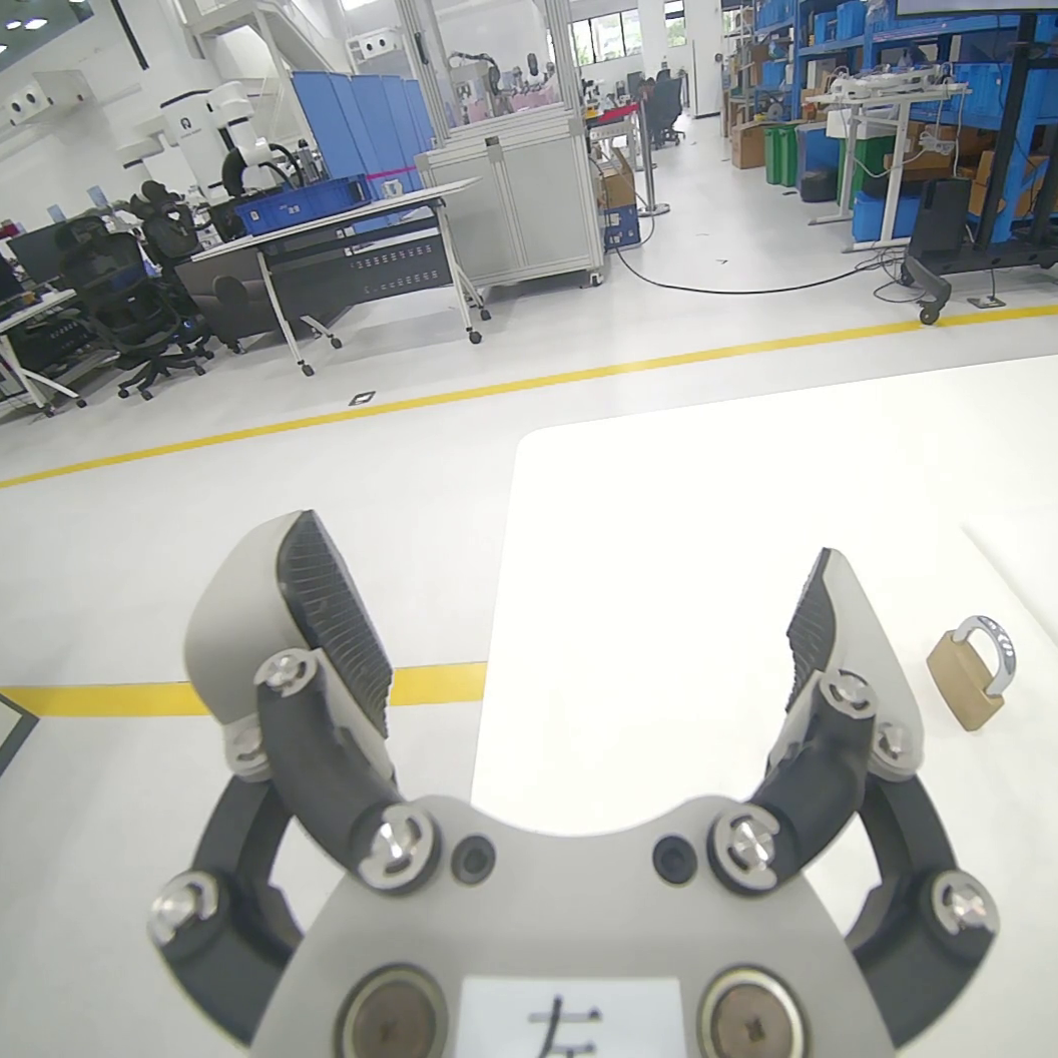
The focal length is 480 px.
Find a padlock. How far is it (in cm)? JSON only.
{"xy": [969, 676], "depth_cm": 24.4}
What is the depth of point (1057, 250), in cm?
204.1
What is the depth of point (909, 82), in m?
2.415
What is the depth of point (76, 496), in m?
2.393
